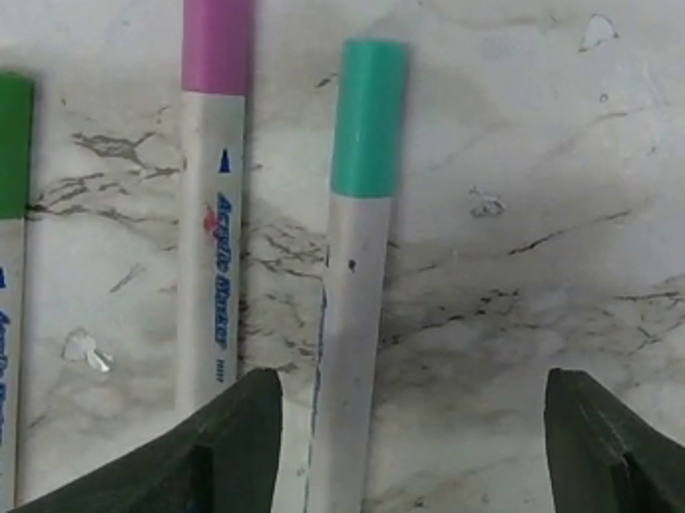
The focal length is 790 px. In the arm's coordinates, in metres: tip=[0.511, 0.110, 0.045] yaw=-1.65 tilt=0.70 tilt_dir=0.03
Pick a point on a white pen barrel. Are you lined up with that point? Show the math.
White pen barrel: pixel (359, 219)
Spot straight below the gripper: (426, 351)
Gap right in the image ≈ -0.012 m
Gap up in the image ≈ 0.030 m
Image right, in the arm's axes = (cos(yaw), sin(yaw)) = (cos(-1.65), sin(-1.65)) = (-0.079, -0.997)
Image up, in the arm's axes = (-sin(yaw), cos(yaw)) = (0.997, -0.079)
Move = gap right · image right + gap up · image up = -0.012 · (-0.079, -0.997) + 0.030 · (0.997, -0.079) = (0.031, 0.010) m
Goal = tip + move = (0.511, 0.110) + (0.031, 0.010) = (0.542, 0.120) m
Length of the move = √(0.031² + 0.010²) = 0.033 m
Lined up (within 0.02 m)? 0.033 ≥ 0.02, so no
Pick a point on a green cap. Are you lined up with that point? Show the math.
Green cap: pixel (373, 66)
Spot straight below the gripper: (426, 351)
Gap right in the image ≈ -0.009 m
Gap up in the image ≈ 0.059 m
Image right, in the arm's axes = (cos(yaw), sin(yaw)) = (cos(-1.65), sin(-1.65)) = (-0.079, -0.997)
Image up, in the arm's axes = (-sin(yaw), cos(yaw)) = (0.997, -0.079)
Move = gap right · image right + gap up · image up = -0.009 · (-0.079, -0.997) + 0.059 · (0.997, -0.079) = (0.060, 0.004) m
Goal = tip + move = (0.511, 0.110) + (0.060, 0.004) = (0.571, 0.114) m
Length of the move = √(0.060² + 0.004²) = 0.060 m
Lined up (within 0.02 m)? 0.060 ≥ 0.02, so no
